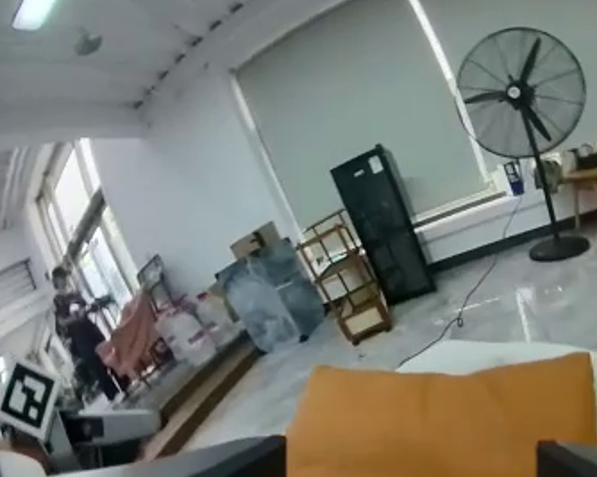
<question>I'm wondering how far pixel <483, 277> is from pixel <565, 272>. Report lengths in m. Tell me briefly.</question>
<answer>Close to 0.56 m.</answer>
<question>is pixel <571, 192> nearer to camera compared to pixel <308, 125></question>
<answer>Yes.</answer>
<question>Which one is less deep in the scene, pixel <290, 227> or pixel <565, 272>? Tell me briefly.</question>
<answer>Pixel <565, 272> is closest.</answer>
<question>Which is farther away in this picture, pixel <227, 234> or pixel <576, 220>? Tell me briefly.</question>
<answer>I'd go with pixel <227, 234>.</answer>
